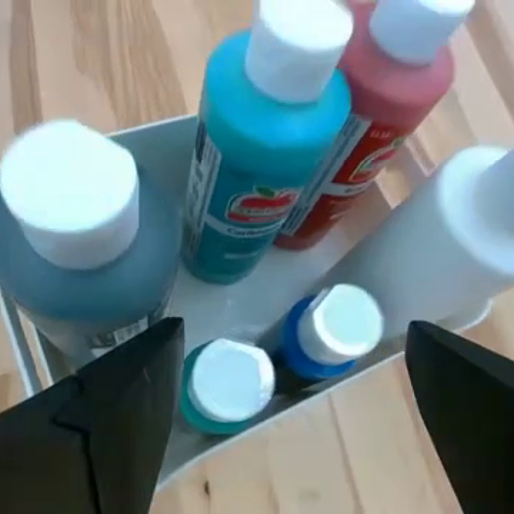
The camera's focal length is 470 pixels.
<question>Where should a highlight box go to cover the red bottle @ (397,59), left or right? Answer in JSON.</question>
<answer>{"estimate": "right"}</answer>
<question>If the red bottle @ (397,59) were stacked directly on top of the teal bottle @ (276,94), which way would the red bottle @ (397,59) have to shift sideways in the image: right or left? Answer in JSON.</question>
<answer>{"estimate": "left"}</answer>
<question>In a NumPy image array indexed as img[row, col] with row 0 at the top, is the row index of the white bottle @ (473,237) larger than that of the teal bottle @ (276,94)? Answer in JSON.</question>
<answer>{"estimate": "yes"}</answer>
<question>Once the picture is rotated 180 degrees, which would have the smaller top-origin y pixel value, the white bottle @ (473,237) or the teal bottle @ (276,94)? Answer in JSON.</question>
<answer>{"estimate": "the white bottle"}</answer>
